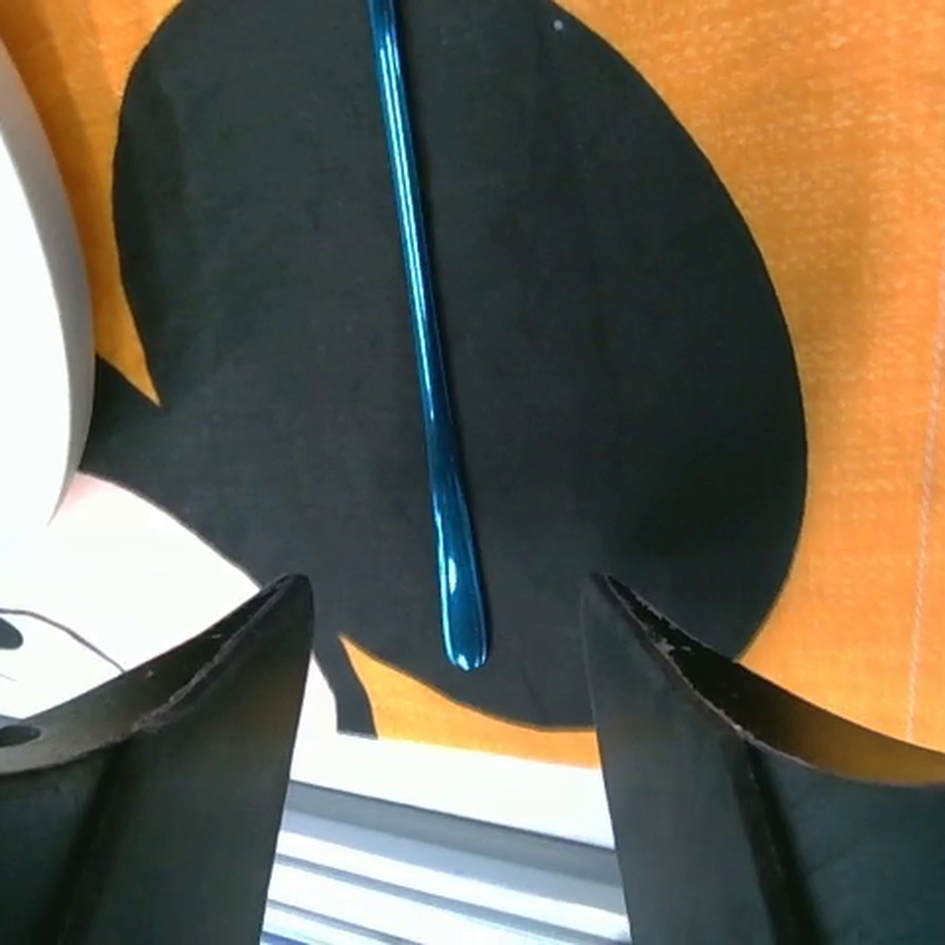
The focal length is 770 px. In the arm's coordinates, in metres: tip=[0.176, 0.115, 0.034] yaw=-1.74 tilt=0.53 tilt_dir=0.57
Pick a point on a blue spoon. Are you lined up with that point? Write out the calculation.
Blue spoon: pixel (461, 605)
Where the gripper would land: (476, 538)
Error right in the image: about -0.004 m
Error up in the image: about -0.019 m
Image right, in the arm's axes = (cos(yaw), sin(yaw)) = (cos(-1.74), sin(-1.74)) = (-0.168, -0.986)
Image up, in the arm's axes = (-sin(yaw), cos(yaw)) = (0.986, -0.168)
Move = error right * image right + error up * image up = -0.004 * (-0.168, -0.986) + (-0.019) * (0.986, -0.168) = (-0.018, 0.007) m
Goal = tip + move = (0.176, 0.115) + (-0.018, 0.007) = (0.158, 0.122) m
Distance to move = sqrt((-0.018)^2 + 0.007^2) = 0.019 m
Lined up (within 0.02 m)? 0.019 < 0.02, so yes
